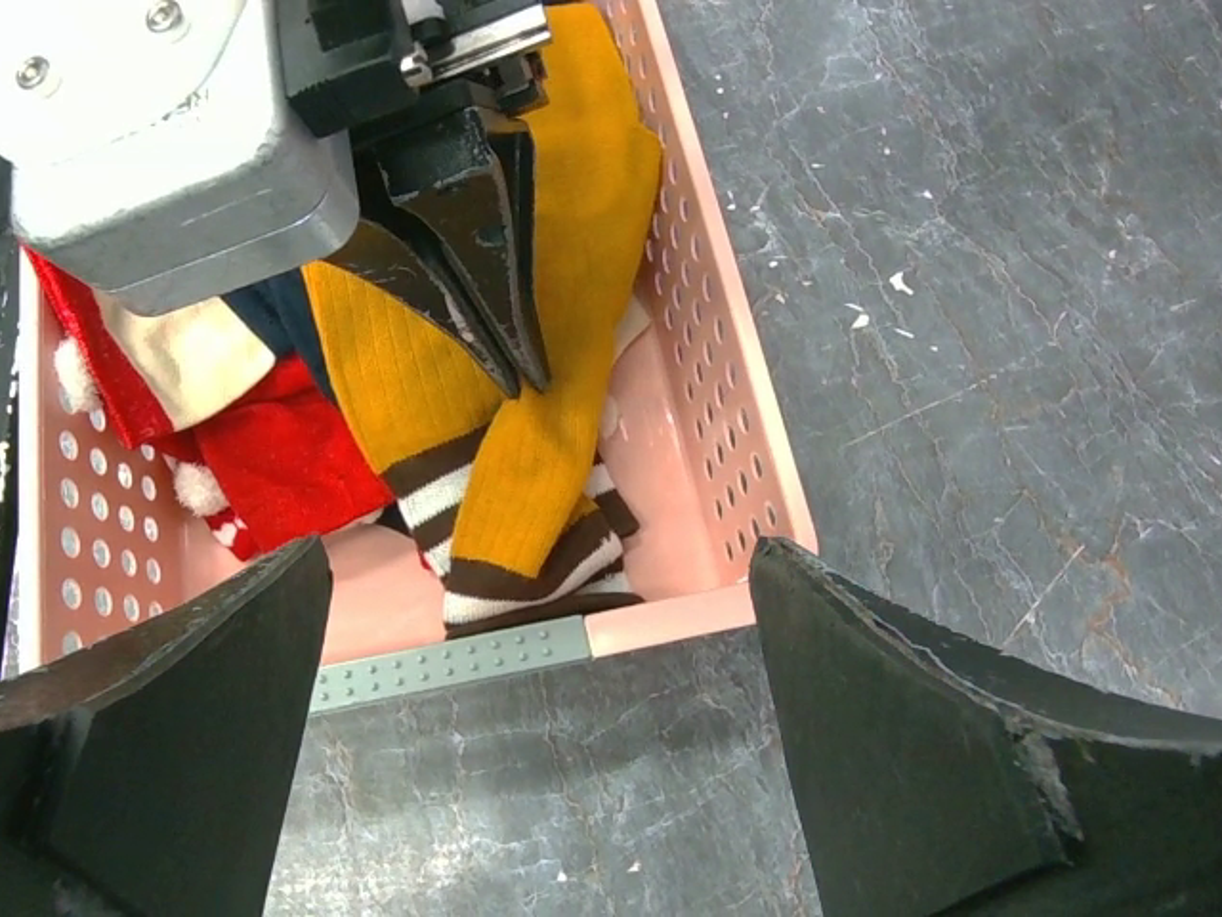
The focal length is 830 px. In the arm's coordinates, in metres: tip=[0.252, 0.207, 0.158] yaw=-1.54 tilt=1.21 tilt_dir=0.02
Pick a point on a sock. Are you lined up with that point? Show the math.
Sock: at (482, 457)
Spot straight below the gripper: (536, 610)
Offset right in the image ≈ -0.017 m
Offset up in the image ≈ 0.057 m
Image right, in the arm's axes = (cos(yaw), sin(yaw)) = (cos(-1.54), sin(-1.54)) = (0.031, -1.000)
Image up, in the arm's axes = (-sin(yaw), cos(yaw)) = (1.000, 0.031)
Move = offset right * image right + offset up * image up = -0.017 * (0.031, -1.000) + 0.057 * (1.000, 0.031) = (0.056, 0.019) m
New position = tip + move = (0.252, 0.207) + (0.056, 0.019) = (0.308, 0.226) m
Distance to move = sqrt(0.056^2 + 0.019^2) = 0.059 m
Lined up (within 0.02 m)? 0.059 >= 0.02, so no
